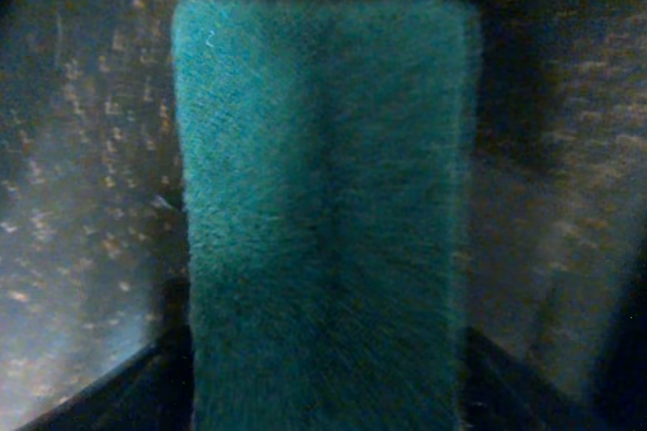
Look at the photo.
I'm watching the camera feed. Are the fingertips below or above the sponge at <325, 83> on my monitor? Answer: below
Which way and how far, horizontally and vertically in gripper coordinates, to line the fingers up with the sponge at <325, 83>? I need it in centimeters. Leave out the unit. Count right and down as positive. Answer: (0.1, -5.9)
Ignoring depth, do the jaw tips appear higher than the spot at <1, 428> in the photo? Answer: yes
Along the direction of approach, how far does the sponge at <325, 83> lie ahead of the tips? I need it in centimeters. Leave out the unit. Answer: 0.7
